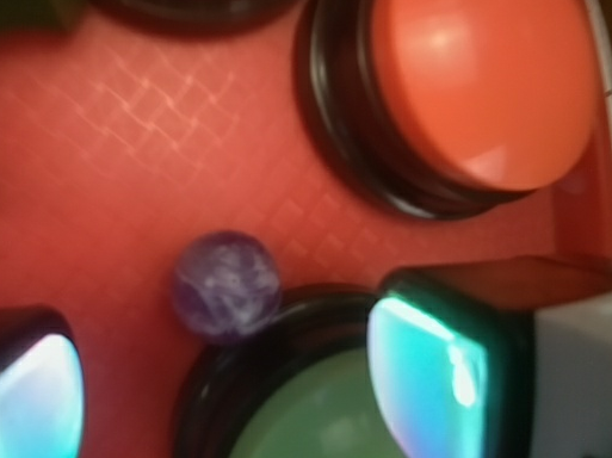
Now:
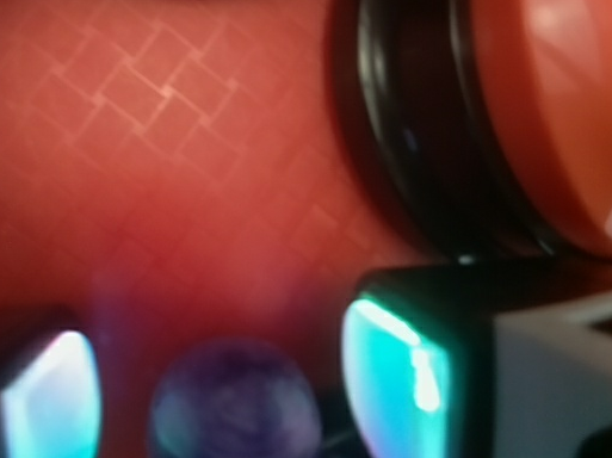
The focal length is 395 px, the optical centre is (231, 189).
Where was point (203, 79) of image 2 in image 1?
[217, 82]
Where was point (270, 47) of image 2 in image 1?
[260, 63]
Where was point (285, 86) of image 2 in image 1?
[270, 88]
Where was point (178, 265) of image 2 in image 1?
[198, 199]
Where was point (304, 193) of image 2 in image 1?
[282, 158]
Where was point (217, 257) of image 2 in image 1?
[223, 195]
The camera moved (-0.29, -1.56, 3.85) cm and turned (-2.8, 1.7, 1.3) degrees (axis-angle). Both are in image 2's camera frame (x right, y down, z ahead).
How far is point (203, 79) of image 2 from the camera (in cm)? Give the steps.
Same point in image 1: (217, 82)
Lens distortion: small
With the camera's turn undone = (217, 82) rotated by (2.8, -1.7, -1.3) degrees = (202, 61)
Shift in y = 61 − 79 = -18 px
Pixels from centre = 61 − 189 = -128 px
Depth = (focal length × move down − pixels from centre × move ahead) ÷ shift = (395 × (-1.56) − (-128) × 3.85) ÷ (-18) = (-616.2 − (-492.8)) ÷ (-18) = -123.4 ÷ (-18) = 6.9 cm
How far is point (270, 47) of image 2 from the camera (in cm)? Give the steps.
Same point in image 1: (260, 63)
Lens distortion: small
With the camera's turn undone = (260, 63) rotated by (2.8, -1.7, -1.3) degrees = (246, 41)
Shift in x = 246 − 270 = -24 px
Pixels from centre = 246 − 231 = 15 px
Depth = (focal length × move right − pixels from centre × move ahead) ÷ shift = (395 × (-0.29) − 15 × 3.85) ÷ (-24) = (-114.55 − 57.75) ÷ (-24) = -172.3 ÷ (-24) = 7.2 cm
